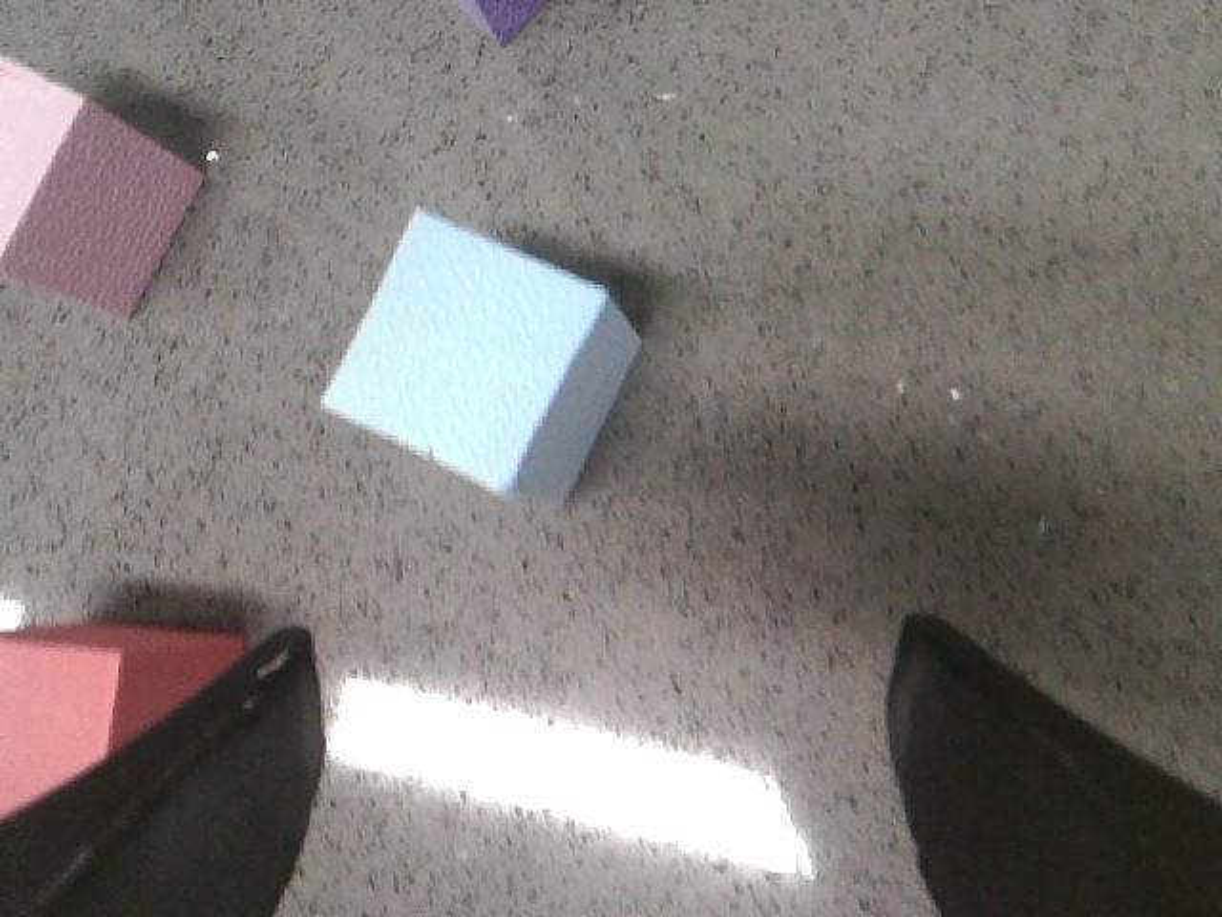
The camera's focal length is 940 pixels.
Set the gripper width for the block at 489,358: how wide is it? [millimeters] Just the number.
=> 77
